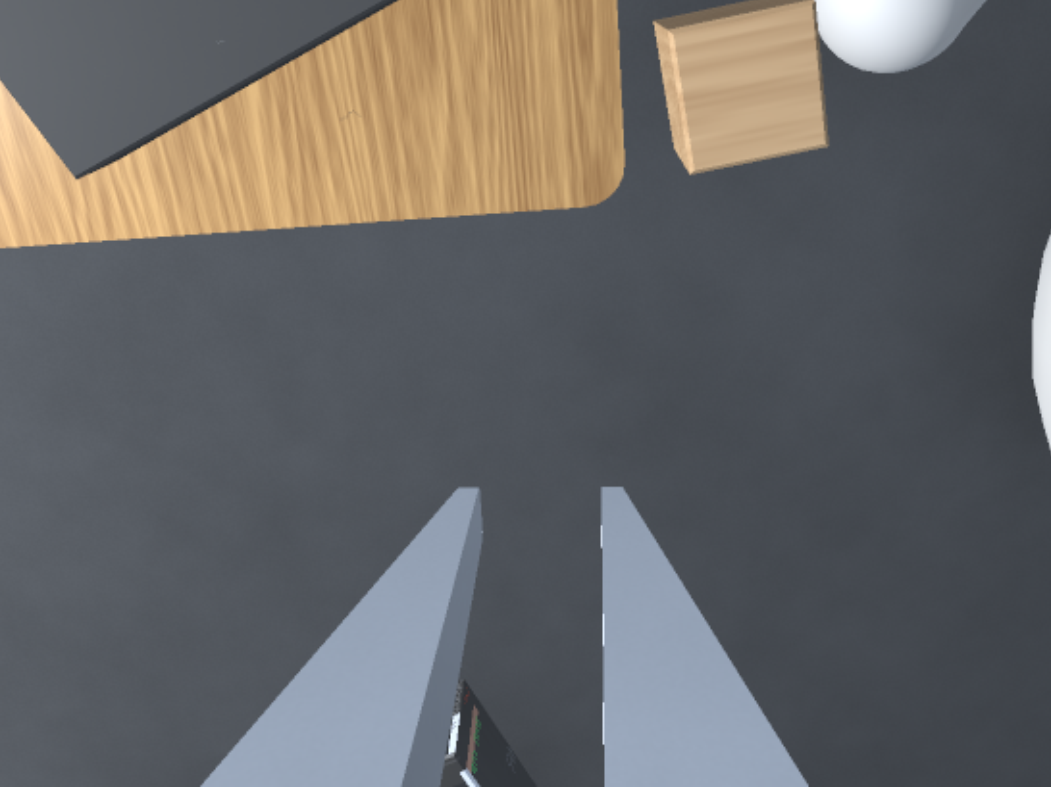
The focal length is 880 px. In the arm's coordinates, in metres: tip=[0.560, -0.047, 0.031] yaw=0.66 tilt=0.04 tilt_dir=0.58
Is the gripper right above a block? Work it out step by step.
Block: pixel (743, 81)
Going straight down, the gripper lands at: (547, 295)
Offset right in the picture ≈ 0.046 m
Offset up in the picture ≈ 0.061 m
Picture right, in the arm's axes = (cos(yaw), sin(yaw)) = (cos(0.66), sin(0.66)) = (0.790, 0.613)
Picture up, in the arm's axes = (-sin(yaw), cos(yaw)) = (-0.613, 0.790)
Move = offset right * picture right + offset up * picture up = 0.046 * (0.790, 0.613) + 0.061 * (-0.613, 0.790) = (-0.001, 0.076) m
New position = tip + move = (0.560, -0.047) + (-0.001, 0.076) = (0.559, 0.029) m
Length of the move = sqrt((-0.001)^2 + 0.076^2) = 0.076 m
Lined up (within 0.02 m)? 0.076 >= 0.02, so no
